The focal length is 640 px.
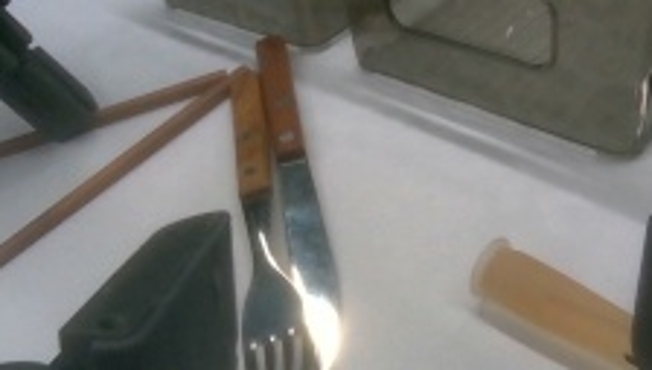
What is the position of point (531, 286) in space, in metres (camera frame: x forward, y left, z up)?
(0.188, -0.063, -0.031)

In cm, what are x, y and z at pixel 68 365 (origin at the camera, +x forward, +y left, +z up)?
(6.8, 2.7, -1.9)

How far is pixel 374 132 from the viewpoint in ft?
0.929

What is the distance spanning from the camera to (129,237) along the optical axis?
26.6cm

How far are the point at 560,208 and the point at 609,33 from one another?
2.47 inches

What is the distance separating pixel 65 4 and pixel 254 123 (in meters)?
0.264

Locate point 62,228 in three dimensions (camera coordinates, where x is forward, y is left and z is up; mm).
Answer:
(279, 112, -19)

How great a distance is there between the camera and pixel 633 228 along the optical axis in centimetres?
21.0

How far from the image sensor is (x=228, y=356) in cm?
9.4

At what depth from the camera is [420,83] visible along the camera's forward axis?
0.294 metres

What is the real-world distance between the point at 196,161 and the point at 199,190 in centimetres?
2.1

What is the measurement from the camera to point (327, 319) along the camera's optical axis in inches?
8.27

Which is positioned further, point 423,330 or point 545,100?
point 545,100

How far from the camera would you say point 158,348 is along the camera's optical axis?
7.1 centimetres

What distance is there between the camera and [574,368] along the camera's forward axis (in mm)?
177

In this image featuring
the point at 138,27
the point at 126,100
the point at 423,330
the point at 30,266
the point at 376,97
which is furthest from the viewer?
the point at 138,27

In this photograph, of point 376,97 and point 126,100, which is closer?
point 376,97

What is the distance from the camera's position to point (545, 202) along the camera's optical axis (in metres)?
0.229

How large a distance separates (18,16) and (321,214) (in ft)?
1.106

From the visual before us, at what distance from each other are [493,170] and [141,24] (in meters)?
0.271

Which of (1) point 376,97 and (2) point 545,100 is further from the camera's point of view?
(1) point 376,97

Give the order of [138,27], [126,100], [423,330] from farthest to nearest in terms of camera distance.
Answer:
[138,27], [126,100], [423,330]

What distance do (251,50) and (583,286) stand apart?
23.5 cm
